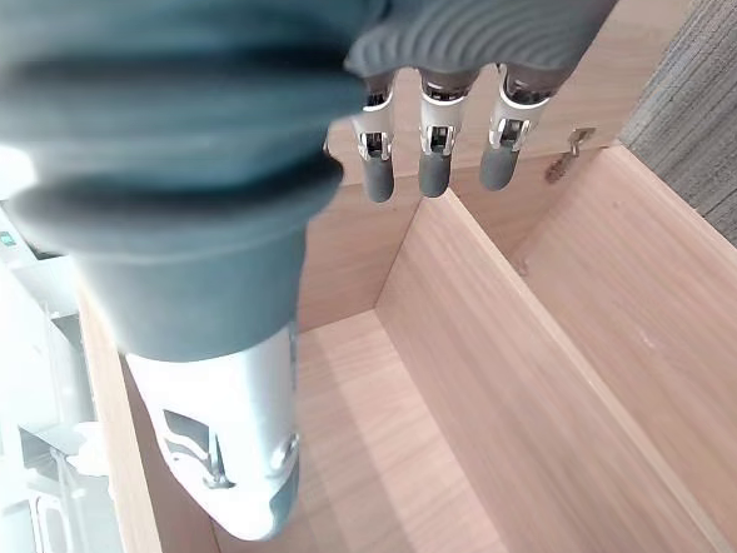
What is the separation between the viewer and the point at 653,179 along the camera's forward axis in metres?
0.53

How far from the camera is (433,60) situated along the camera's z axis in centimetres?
7.2

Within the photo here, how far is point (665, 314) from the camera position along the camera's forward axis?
0.53 meters

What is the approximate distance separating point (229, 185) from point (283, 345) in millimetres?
41

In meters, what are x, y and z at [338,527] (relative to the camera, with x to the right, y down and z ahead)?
(-0.032, 0.266, 0.404)

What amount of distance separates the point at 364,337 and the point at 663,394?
0.41 m

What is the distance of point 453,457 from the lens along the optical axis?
47.0 cm

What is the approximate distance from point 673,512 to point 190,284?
0.32 meters

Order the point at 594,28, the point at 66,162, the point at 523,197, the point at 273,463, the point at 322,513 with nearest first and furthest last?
the point at 66,162 < the point at 594,28 < the point at 273,463 < the point at 322,513 < the point at 523,197

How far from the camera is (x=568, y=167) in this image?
0.57 m

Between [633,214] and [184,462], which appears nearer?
[184,462]

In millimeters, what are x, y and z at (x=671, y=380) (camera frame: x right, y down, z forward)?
(395, 138, 529)

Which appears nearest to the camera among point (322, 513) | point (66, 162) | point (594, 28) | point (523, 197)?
point (66, 162)

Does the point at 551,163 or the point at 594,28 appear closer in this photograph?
the point at 594,28

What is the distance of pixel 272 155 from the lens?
61 mm

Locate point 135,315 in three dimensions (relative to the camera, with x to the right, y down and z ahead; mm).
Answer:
(-43, 7, 70)

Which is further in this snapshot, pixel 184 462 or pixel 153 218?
pixel 184 462

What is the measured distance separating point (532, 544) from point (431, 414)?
169mm

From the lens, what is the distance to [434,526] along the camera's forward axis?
0.42 metres

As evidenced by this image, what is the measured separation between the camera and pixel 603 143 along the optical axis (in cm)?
55.7

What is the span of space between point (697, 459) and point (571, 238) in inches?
13.10

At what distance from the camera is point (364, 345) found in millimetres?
544

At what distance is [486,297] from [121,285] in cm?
33.4
